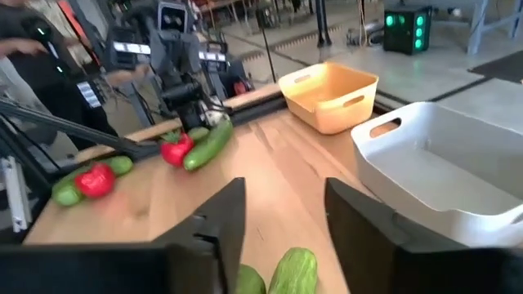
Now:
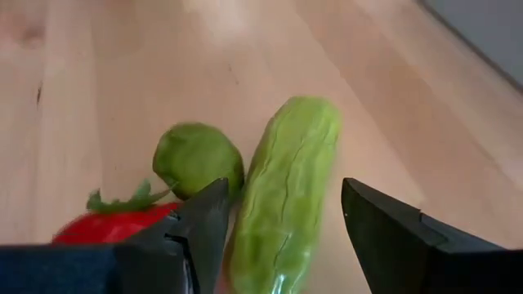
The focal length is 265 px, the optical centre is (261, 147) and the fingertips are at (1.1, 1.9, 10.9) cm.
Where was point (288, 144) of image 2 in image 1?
[287, 273]
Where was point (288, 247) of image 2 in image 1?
out of view
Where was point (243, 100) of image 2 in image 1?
[265, 249]
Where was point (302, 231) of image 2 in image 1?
out of view
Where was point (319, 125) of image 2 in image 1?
[303, 262]
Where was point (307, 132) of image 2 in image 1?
[297, 267]
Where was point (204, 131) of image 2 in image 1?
[246, 267]
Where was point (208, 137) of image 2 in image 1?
[248, 270]
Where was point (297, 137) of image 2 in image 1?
[292, 270]
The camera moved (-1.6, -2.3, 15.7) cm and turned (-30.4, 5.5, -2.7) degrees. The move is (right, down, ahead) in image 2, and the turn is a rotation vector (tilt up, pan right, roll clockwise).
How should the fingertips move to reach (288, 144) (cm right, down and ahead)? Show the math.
In image 1: (287, 273)
Lens distortion: small
With the camera's turn undone = (287, 273) rotated by (30.4, -5.5, 2.7) degrees = (257, 124)
Parallax in x = 257 - 288 = -31 px
Pixels from centre = 257 - 261 = -4 px
Depth = (focal length * move right - pixels from centre * move ahead) / parallax = (265 * (-1.6) - (-4) * 15.7) / (-31) = (-424 - (-62.8)) / (-31) = -361.2 / (-31) = 11.7 cm
Right of the camera = (x - centre x) * depth / focal length = (288 - 261) * 11.7 / 265 = 1.2 cm
Down from the camera = (y - centre y) * depth / focal length = (144 - 147) * 11.7 / 265 = -0.1 cm
From the fingertips = (right, down, depth) - fingertips = (1.2, -0.1, 11.7) - (1.1, 1.9, 10.9) = (0.1, -2.0, 0.8) cm
Between the fingers? maybe
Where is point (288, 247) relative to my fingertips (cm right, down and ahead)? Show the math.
In image 1: out of view, so can't triangulate
Estimated depth: about 10.5 cm
Right of the camera = (x - centre x) * depth / focal length = (288 - 261) * 10.5 / 265 = 1.1 cm
Down from the camera = (y - centre y) * depth / focal length = (247 - 147) * 10.5 / 265 = 4.0 cm
From the fingertips = (right, down, depth) - fingertips = (1.1, 4.0, 10.5) - (1.1, 1.9, 10.9) = (0.0, 2.1, -0.4) cm
Between the fingers? no
